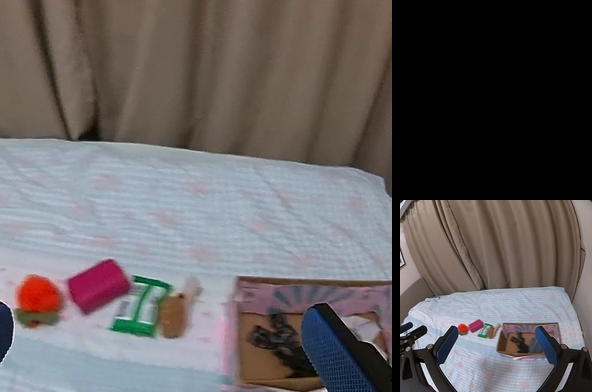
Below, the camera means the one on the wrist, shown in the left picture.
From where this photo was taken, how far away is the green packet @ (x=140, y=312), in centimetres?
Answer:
56.4
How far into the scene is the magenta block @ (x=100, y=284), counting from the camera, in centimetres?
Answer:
57.5
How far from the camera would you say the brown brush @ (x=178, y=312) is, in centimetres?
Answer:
54.5
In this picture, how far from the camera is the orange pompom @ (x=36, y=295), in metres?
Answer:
0.530
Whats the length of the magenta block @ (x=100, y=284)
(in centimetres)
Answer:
10.6
